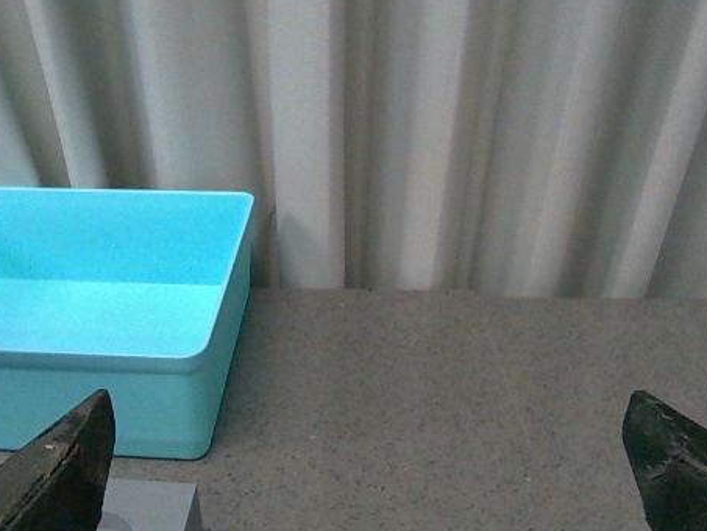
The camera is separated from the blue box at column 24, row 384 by 14.9 inches.
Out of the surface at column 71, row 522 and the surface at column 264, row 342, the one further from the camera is the surface at column 264, row 342.
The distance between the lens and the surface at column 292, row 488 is 16.1 inches.
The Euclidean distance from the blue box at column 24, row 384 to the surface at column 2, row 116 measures 11.1 inches.
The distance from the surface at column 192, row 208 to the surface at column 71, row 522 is 20.2 inches.
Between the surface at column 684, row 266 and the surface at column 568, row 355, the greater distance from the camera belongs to the surface at column 684, row 266.
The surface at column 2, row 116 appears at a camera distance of 21.0 inches.
